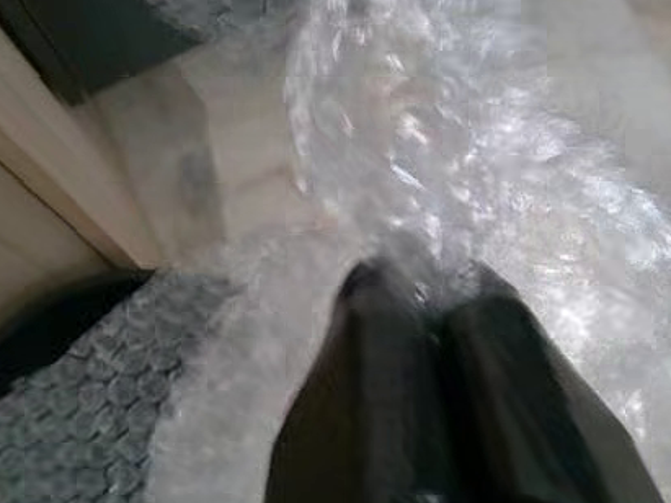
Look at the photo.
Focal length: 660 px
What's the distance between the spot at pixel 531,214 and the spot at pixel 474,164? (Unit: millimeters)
About 15 millimeters.
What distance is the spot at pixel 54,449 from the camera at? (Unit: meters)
The camera is 0.477 meters from the spot at pixel 54,449.
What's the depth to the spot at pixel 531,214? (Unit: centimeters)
The spot at pixel 531,214 sits about 11.1 centimeters away.
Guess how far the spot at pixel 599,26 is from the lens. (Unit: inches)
About 34.8 inches from the camera.
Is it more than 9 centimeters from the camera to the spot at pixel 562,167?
yes
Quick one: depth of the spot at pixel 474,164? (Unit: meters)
The spot at pixel 474,164 sits about 0.105 meters away.
